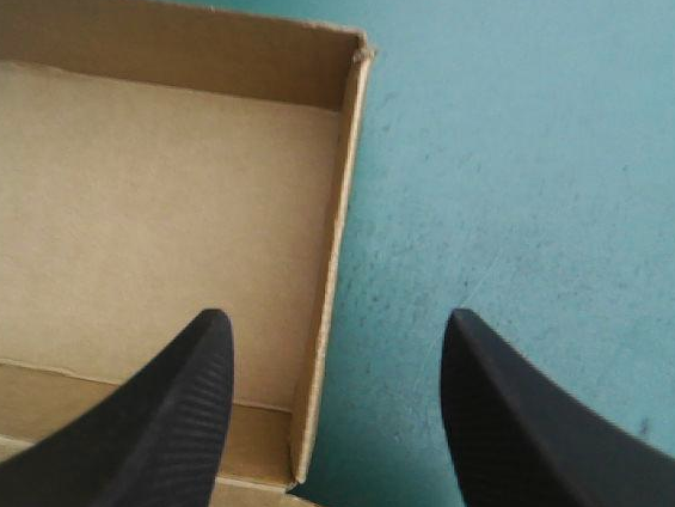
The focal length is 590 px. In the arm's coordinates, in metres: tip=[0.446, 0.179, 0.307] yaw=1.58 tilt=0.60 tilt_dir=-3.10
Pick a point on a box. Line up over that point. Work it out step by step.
Box: pixel (152, 154)
Spot straight below the gripper: (335, 345)
Error right in the image ≈ -0.111 m
Error up in the image ≈ 0.109 m
Image right, in the arm's axes = (cos(yaw), sin(yaw)) = (cos(1.58), sin(1.58)) = (-0.009, 1.000)
Image up, in the arm's axes = (-sin(yaw), cos(yaw)) = (-1.000, -0.009)
Move = error right × image right + error up × image up = -0.111 × (-0.009, 1.000) + 0.109 × (-1.000, -0.009) = (-0.108, -0.112) m
Target = tip + move = (0.446, 0.179) + (-0.108, -0.112) = (0.338, 0.067) m
Length of the move = √((-0.108)² + (-0.112)²) = 0.156 m
Lined up to begin with (within 0.02 m)? 0.156 ≥ 0.02, so no
